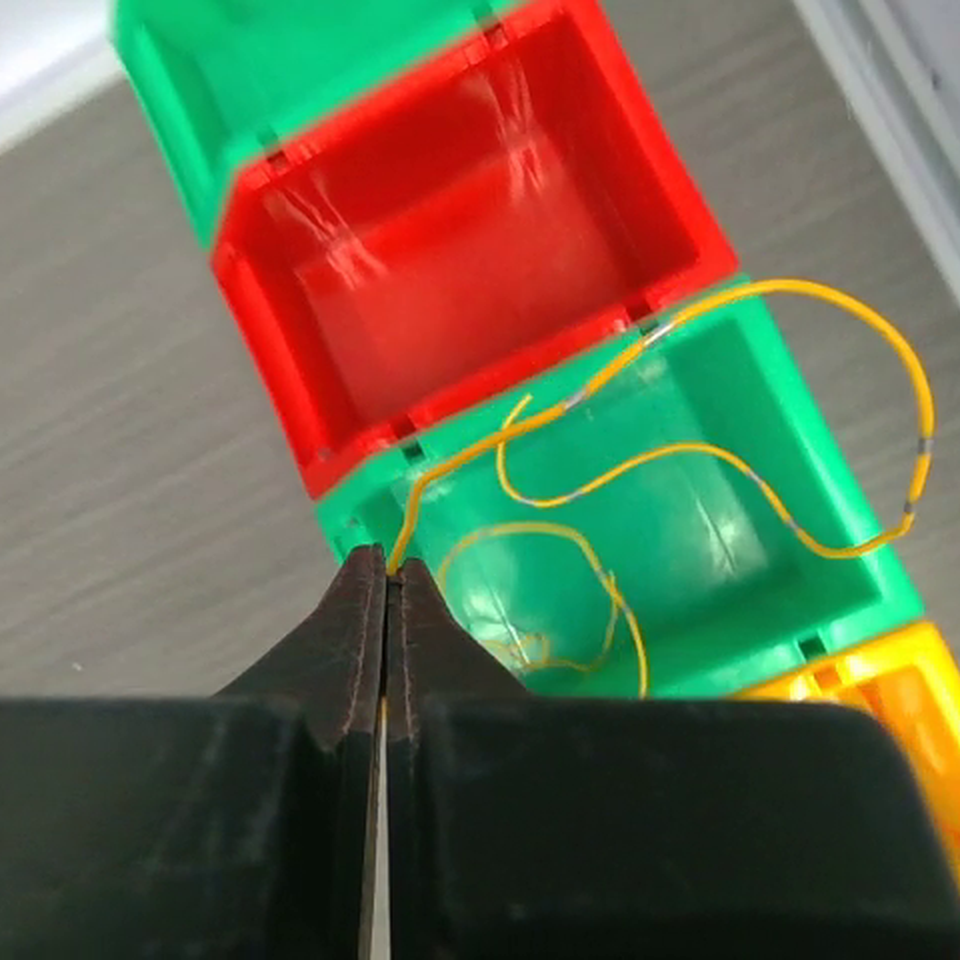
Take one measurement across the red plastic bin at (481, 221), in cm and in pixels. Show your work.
Real span ≈ 17.7 cm
Edges: (249, 341), (657, 122)
Span in pixels = √((657 − 249)² + (341 − 122)²) = 463 px
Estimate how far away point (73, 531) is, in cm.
39.2
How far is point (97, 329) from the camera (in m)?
0.394
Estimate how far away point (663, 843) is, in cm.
3.1
